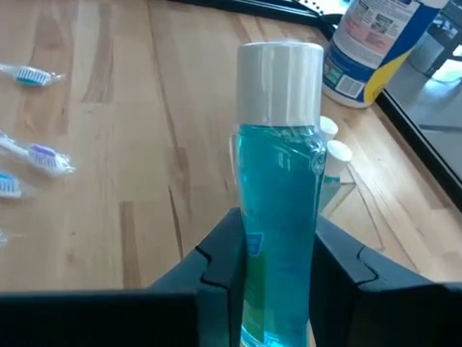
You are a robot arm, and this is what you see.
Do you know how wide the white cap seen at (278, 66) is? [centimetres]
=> About 2.2 centimetres.
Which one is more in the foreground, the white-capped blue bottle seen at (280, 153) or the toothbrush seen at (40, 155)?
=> The white-capped blue bottle.
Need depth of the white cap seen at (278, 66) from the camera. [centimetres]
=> About 7.7 centimetres.
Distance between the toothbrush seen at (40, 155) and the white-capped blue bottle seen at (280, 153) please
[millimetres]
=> About 248 millimetres.
